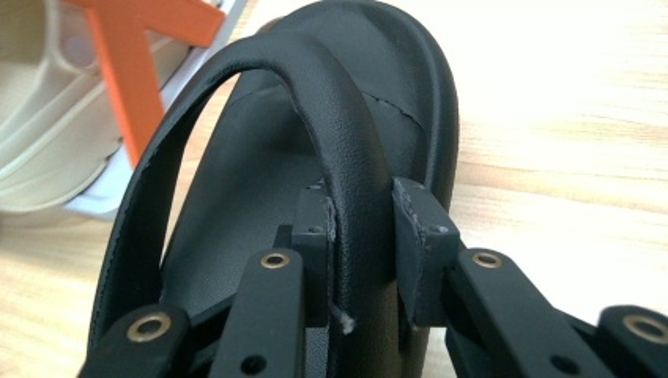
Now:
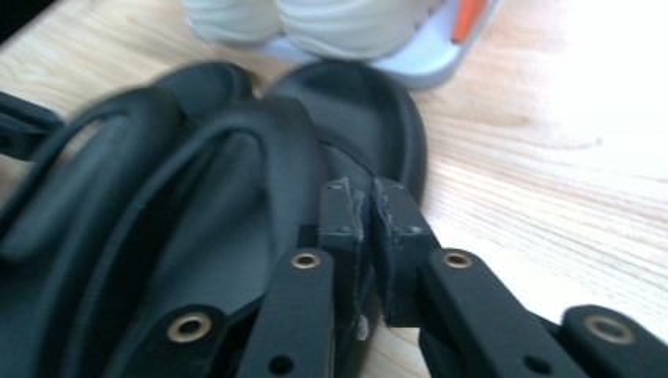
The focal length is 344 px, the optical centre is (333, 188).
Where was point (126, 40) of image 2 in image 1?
out of view
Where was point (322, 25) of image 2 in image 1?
out of view
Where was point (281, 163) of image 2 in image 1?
moved
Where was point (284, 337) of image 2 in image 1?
on the gripper
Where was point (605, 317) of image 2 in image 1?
on the gripper
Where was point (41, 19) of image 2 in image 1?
out of view
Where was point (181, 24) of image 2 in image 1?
out of view
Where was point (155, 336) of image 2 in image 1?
on the gripper
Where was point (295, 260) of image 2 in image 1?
on the gripper
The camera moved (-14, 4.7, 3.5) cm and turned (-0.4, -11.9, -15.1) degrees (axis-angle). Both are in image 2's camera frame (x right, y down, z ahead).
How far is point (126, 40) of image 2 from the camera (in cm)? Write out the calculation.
In image 1: out of view, so can't triangulate
Estimated depth ≈ 33.5 cm
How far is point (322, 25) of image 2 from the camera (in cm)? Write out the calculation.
In image 1: out of view, so can't triangulate
Estimated depth ≈ 18.9 cm
